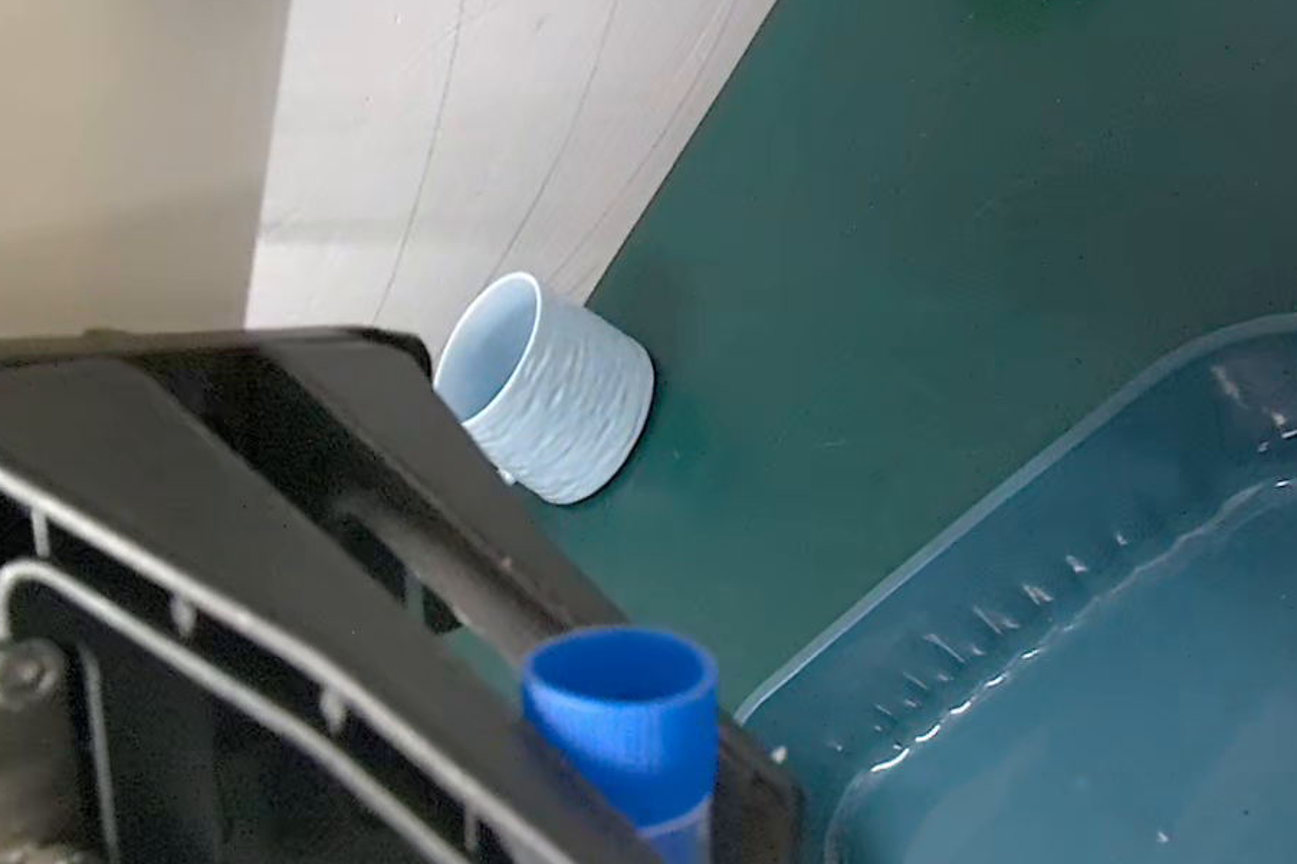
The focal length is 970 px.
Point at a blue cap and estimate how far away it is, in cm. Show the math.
Pixel: (614, 687)
Edges: (537, 728), (716, 728)
Apparent size = 716 - 537 = 179 px
Real size ≈ 1.5 cm
Distance from the camera = focal length * real size / apparent size = 970 * 1.5 / 179 = 8.1 cm
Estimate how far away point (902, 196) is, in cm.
47.0
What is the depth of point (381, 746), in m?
0.083
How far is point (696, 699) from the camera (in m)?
0.078
